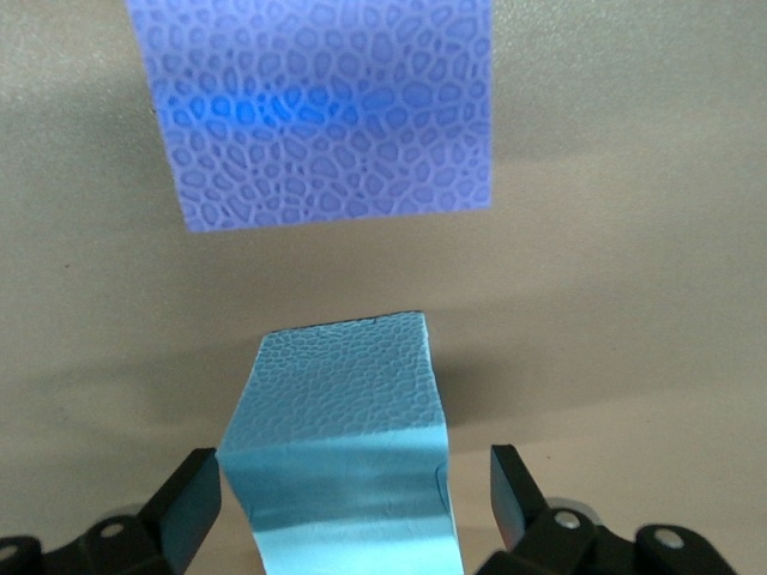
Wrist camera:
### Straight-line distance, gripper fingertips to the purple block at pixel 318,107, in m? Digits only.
0.12

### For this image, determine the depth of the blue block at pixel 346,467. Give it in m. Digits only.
0.12

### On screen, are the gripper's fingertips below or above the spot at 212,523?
above

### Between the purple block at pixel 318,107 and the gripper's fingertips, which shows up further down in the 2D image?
the gripper's fingertips

